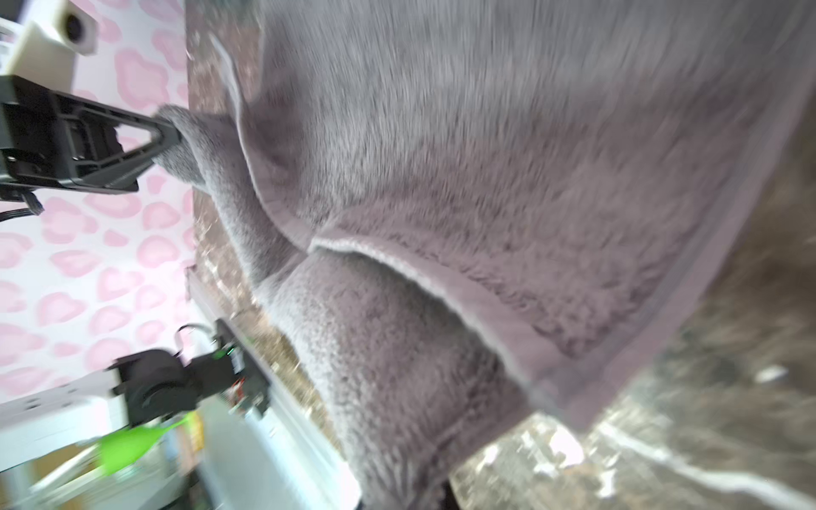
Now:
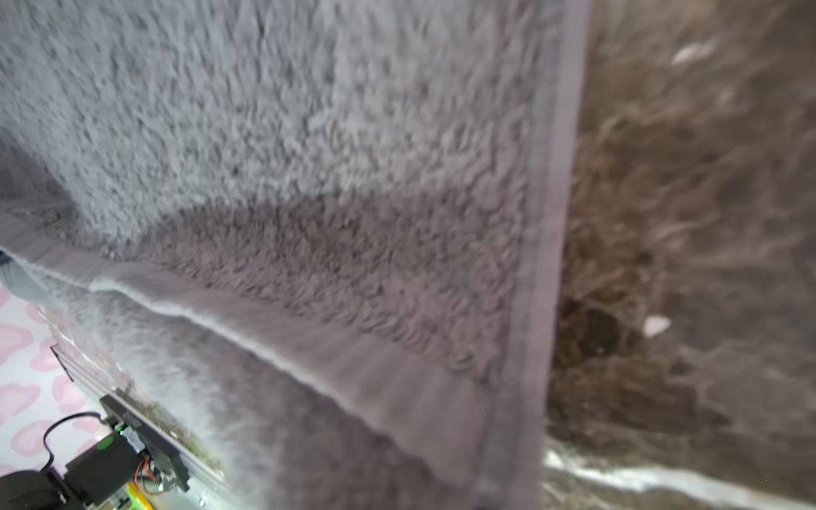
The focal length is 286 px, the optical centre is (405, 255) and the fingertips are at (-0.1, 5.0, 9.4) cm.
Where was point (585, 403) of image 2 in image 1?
[699, 416]
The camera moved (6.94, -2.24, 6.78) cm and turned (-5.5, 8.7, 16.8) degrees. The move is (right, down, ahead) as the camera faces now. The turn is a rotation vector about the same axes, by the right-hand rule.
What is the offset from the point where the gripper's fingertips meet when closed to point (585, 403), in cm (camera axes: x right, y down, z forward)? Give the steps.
In image 1: (699, 416)
Lens distortion: small
With the camera's turn undone = (699, 416) rotated by (5.5, -8.7, -16.8) degrees = (638, 294)
Disparity in y = 294 - 403 = -109 px
Pixels from centre = 294 - 255 = 39 px
Depth = (focal length · move down - pixels from centre · move ahead) / disparity = (286 · (-2.24) - 39 · 6.78) / (-109) = (-640.64 - 264.42) / (-109) = -905.06 / (-109) = 8.3 cm
Right of the camera ≈ 5.2 cm
Down from the camera ≈ 4.0 cm
Offset = (right, down, depth) - fingertips = (5.2, 4.0, 8.3) - (-0.1, 5.0, 9.4) = (5.3, -1.0, -1.1) cm
Between the fingers? no
